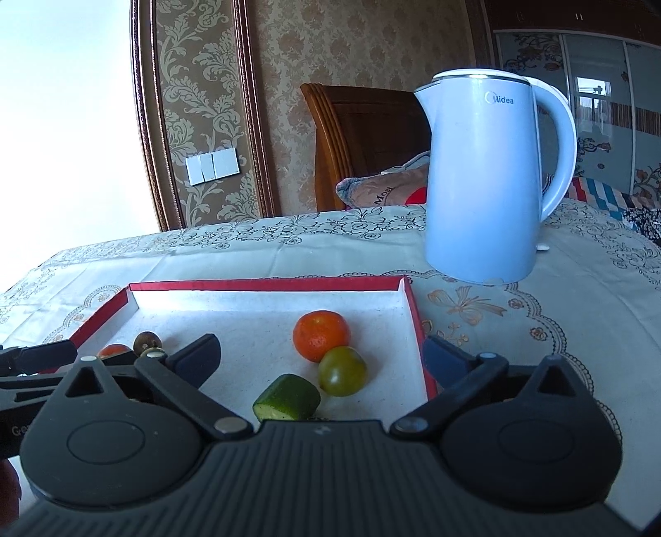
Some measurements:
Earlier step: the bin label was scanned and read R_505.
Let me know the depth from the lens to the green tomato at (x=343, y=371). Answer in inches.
7.5in

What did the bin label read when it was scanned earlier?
The bin label read R_505.

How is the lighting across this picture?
It is uneven, with a very bright, washed-out area on the left and a dimmer room behind the table.

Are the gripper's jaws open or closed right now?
Open

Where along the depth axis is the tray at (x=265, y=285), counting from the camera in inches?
11.8in

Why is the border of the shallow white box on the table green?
The border of the box is actually red, not green.

